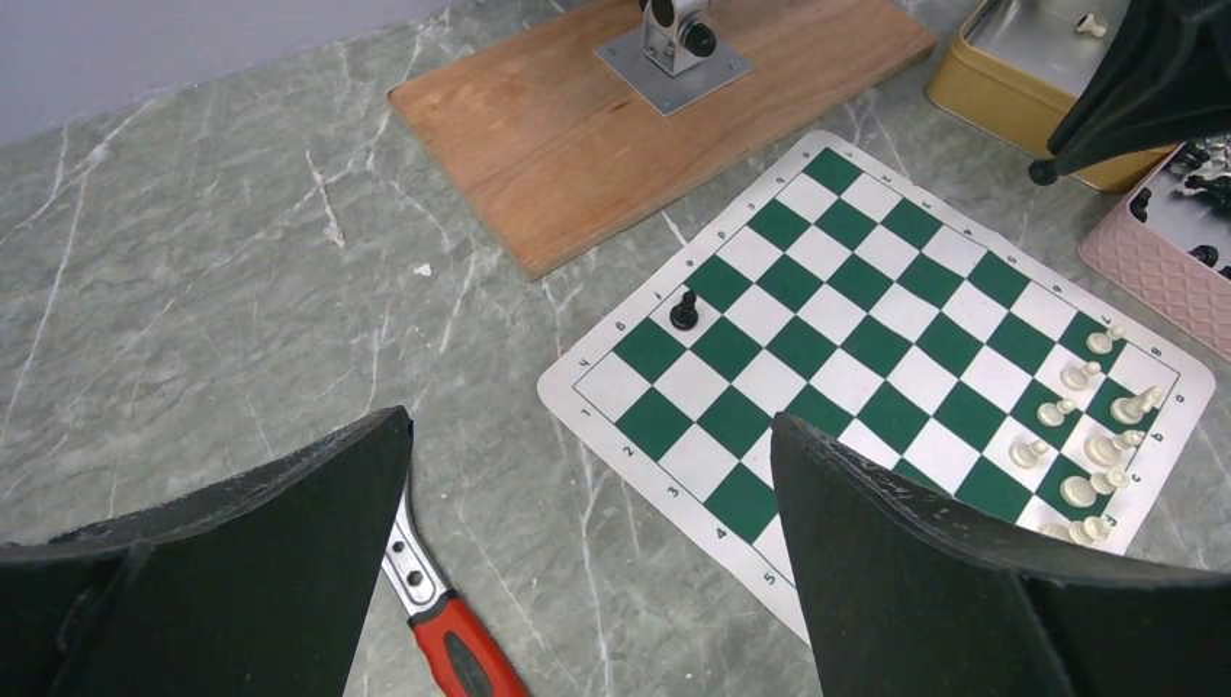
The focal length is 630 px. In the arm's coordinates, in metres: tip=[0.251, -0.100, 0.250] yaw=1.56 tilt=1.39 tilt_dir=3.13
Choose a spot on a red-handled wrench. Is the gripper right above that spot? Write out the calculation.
Red-handled wrench: at (472, 668)
Going straight down, the gripper lands at: (593, 585)
Error right in the picture ≈ -0.064 m
Error up in the picture ≈ -0.045 m
Picture right, in the arm's axes = (cos(yaw), sin(yaw)) = (cos(1.56), sin(1.56)) = (0.011, 1.000)
Picture up, in the arm's axes = (-sin(yaw), cos(yaw)) = (-1.000, 0.011)
Move = error right * picture right + error up * picture up = -0.064 * (0.011, 1.000) + (-0.045) * (-1.000, 0.011) = (0.044, -0.064) m
New position = tip + move = (0.251, -0.100) + (0.044, -0.064) = (0.295, -0.164) m
Distance to move = sqrt(0.044^2 + (-0.064)^2) = 0.078 m
Lined up (within 0.02 m)? 0.078 >= 0.02, so no
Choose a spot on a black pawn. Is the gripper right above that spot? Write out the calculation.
Black pawn: at (685, 311)
Going straight down, the gripper lands at: (593, 585)
Error right in the picture ≈ 0.057 m
Error up in the picture ≈ 0.174 m
Picture right, in the arm's axes = (cos(yaw), sin(yaw)) = (cos(1.56), sin(1.56)) = (0.011, 1.000)
Picture up, in the arm's axes = (-sin(yaw), cos(yaw)) = (-1.000, 0.011)
Move = error right * picture right + error up * picture up = 0.057 * (0.011, 1.000) + 0.174 * (-1.000, 0.011) = (-0.173, 0.059) m
New position = tip + move = (0.251, -0.100) + (-0.173, 0.059) = (0.078, -0.041) m
Distance to move = sqrt((-0.173)^2 + 0.059^2) = 0.183 m
Lined up (within 0.02 m)? 0.183 >= 0.02, so no
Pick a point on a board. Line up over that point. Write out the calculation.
Board: at (886, 327)
Going straight down, the gripper lands at: (593, 585)
Error right in the picture ≈ 0.199 m
Error up in the picture ≈ 0.172 m
Picture right, in the arm's axes = (cos(yaw), sin(yaw)) = (cos(1.56), sin(1.56)) = (0.011, 1.000)
Picture up, in the arm's axes = (-sin(yaw), cos(yaw)) = (-1.000, 0.011)
Move = error right * picture right + error up * picture up = 0.199 * (0.011, 1.000) + 0.172 * (-1.000, 0.011) = (-0.170, 0.201) m
New position = tip + move = (0.251, -0.100) + (-0.170, 0.201) = (0.081, 0.101) m
Distance to move = sqrt((-0.170)^2 + 0.201^2) = 0.263 m
Lined up to begin with (within 0.02 m)? 0.263 >= 0.02, so no
